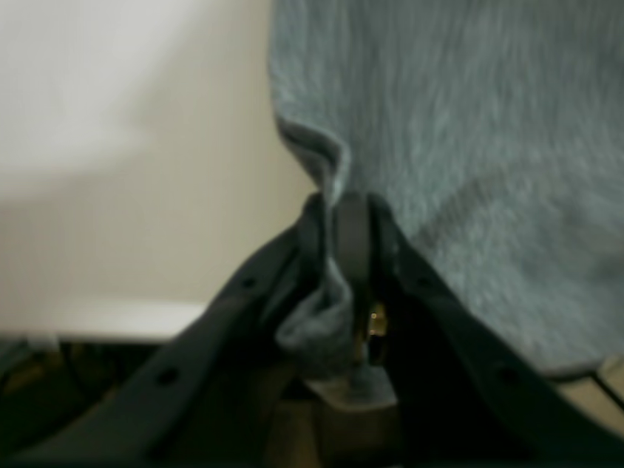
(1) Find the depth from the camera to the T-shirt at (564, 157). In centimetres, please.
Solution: 14.3
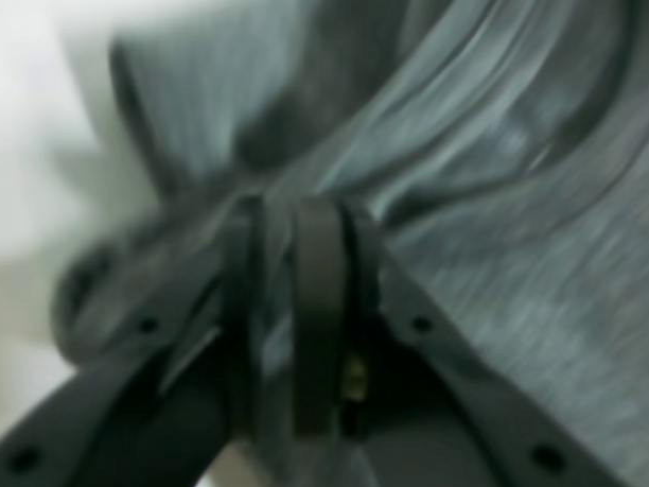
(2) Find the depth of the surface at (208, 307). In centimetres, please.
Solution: 9.0
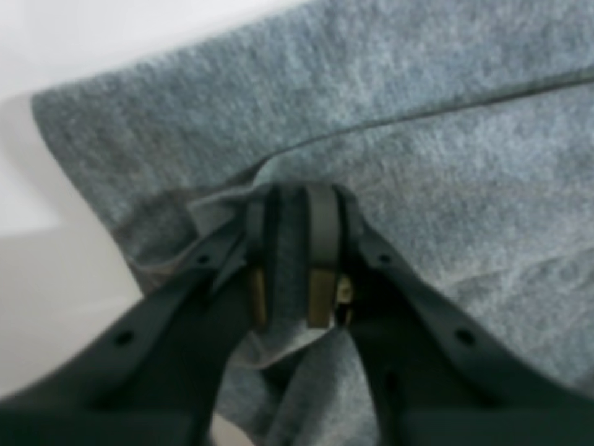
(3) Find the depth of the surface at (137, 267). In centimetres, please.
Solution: 11.3
